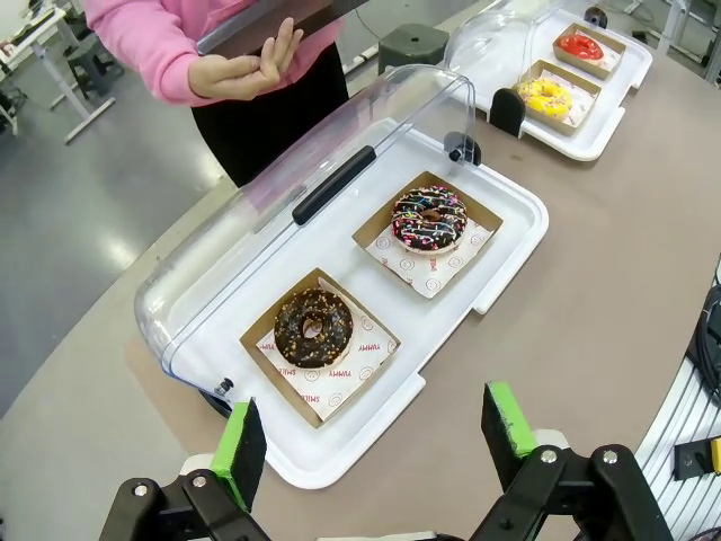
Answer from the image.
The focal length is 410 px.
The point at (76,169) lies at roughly 214.6cm from the camera.
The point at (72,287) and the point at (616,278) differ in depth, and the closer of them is the point at (616,278).
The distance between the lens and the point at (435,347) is 43.6cm.
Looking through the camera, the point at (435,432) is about 41.7cm away.
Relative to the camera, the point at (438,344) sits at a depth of 43.8cm.
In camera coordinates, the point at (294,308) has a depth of 47.0cm.
